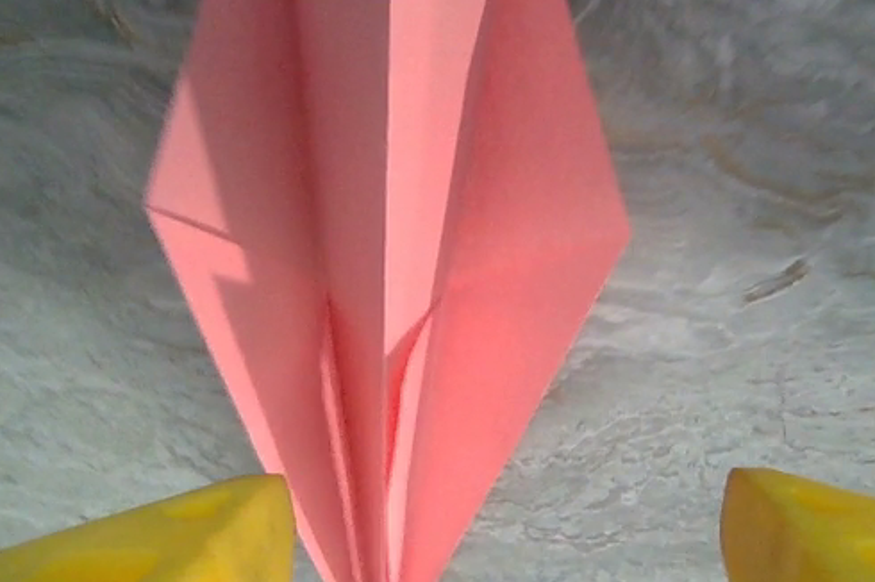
How far is the plane seen at [388, 249] in front of your fingers, counting only the gripper's forward direction? Tell me briefly. Answer: Around 7.3 cm forward.
Find the left/right offset of the plane seen at [388, 249] relative to the tips of the gripper. Tell me briefly. Answer: Maybe 2.6 cm to the left.
For the plane seen at [388, 249], give the up-or-down offset from the gripper's boresight in the wrist image. Tell me briefly. Answer: Approximately 0.3 cm up.
